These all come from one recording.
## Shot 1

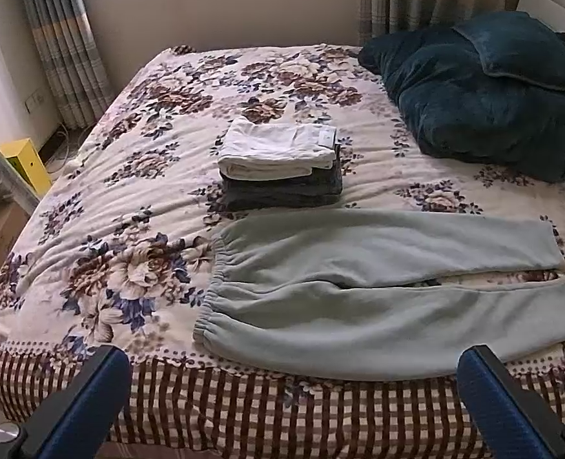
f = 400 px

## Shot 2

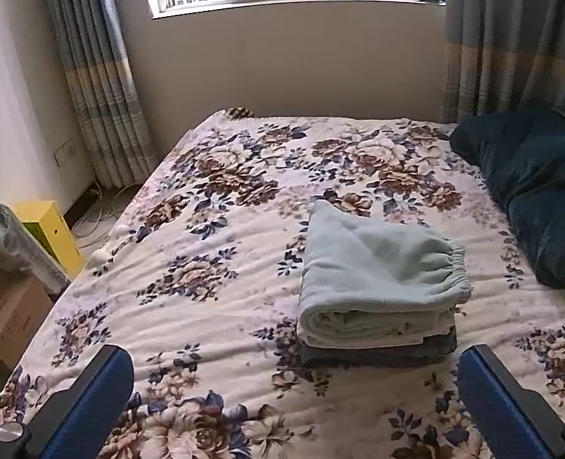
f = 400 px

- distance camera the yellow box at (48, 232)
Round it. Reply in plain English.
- The yellow box at (48, 232) sits about 163 cm away.
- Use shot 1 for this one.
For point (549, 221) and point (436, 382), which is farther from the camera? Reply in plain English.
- Point (549, 221), I'd say.
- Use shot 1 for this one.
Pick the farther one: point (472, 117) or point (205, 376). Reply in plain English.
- Point (472, 117) is the farther one.
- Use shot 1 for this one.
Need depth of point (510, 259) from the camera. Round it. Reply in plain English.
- Close to 91 cm.
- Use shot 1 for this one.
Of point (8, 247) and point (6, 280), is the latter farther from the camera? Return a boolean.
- False
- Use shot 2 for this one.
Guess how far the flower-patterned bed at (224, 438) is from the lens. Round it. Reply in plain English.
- Approximately 69 cm.
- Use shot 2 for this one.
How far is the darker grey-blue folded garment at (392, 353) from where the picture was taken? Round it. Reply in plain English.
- Roughly 76 cm.
